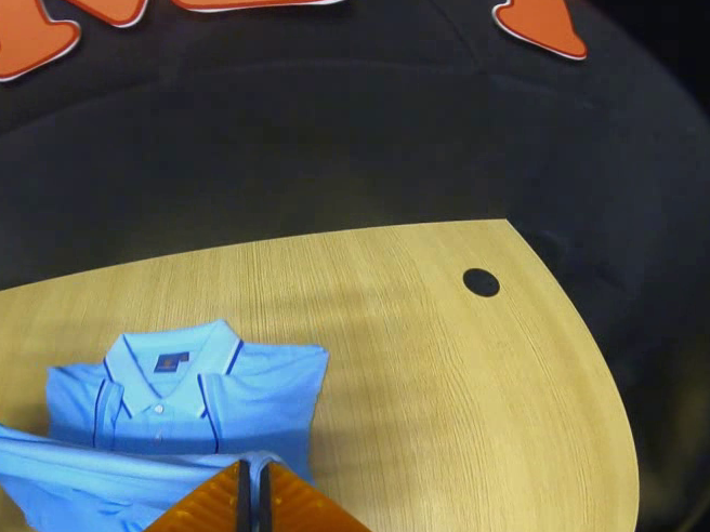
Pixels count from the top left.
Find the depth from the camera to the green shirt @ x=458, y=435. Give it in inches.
I don't see the green shirt anywhere in the frame.
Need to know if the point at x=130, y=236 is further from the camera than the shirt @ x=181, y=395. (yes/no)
Yes
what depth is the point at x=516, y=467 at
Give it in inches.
~10.4in
